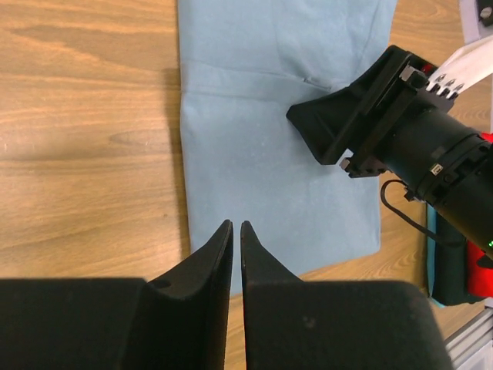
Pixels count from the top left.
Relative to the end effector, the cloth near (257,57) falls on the right.
